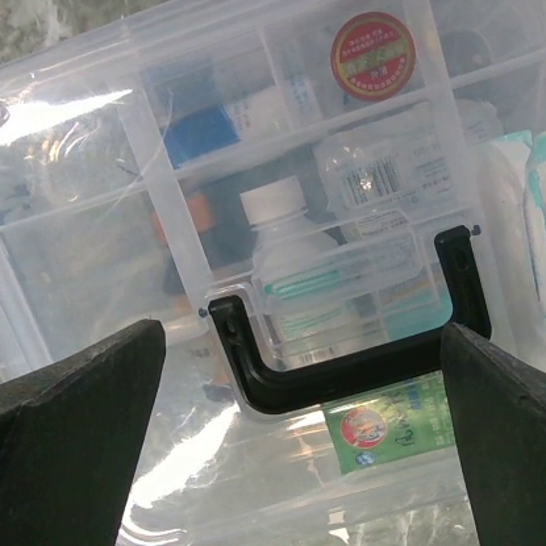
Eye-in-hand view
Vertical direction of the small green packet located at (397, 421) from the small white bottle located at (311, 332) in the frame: down
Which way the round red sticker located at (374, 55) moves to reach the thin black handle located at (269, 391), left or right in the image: left.
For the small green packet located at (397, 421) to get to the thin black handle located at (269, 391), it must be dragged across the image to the left.
